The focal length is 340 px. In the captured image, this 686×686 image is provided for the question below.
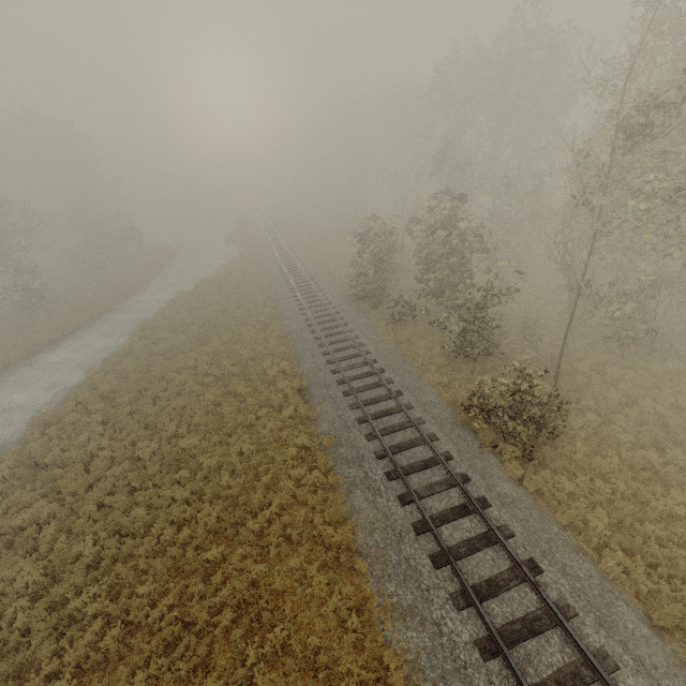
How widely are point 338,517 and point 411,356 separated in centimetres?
981

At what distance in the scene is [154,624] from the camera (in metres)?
8.98

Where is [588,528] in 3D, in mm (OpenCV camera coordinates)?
(7009, 5299, 9773)

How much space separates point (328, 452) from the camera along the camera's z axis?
13.3 metres

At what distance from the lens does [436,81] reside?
1087 inches

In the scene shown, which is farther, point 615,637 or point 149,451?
point 149,451

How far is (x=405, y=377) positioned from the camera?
1680cm

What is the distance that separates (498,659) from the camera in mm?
7383

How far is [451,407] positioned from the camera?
586 inches

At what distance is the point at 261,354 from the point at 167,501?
9.77 meters

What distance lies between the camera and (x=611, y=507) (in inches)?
421

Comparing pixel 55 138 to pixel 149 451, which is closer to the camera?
pixel 149 451

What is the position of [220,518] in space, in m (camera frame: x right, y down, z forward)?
(-3.97, 5.67, 11.10)

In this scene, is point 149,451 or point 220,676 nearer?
point 220,676

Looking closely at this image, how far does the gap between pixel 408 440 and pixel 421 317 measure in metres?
12.1

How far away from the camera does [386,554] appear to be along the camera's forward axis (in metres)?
9.67

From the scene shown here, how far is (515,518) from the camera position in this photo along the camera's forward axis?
10.1 metres

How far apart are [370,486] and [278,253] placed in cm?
3359

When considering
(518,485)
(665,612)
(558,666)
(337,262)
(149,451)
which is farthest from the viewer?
(337,262)

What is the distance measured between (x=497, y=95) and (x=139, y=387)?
97.6 feet

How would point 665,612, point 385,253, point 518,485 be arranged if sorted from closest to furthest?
point 665,612 < point 518,485 < point 385,253

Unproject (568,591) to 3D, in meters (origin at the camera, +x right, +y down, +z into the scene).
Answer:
(5.48, 6.03, 8.34)

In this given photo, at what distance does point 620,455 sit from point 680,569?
408 centimetres
